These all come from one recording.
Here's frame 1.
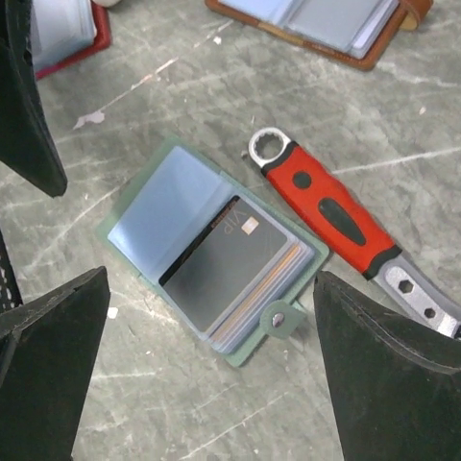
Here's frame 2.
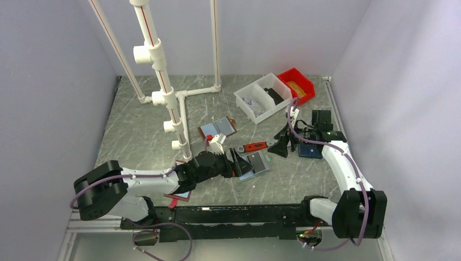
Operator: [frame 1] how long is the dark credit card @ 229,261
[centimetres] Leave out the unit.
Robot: 8.5
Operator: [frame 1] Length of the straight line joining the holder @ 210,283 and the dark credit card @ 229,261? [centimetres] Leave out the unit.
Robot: 2.0
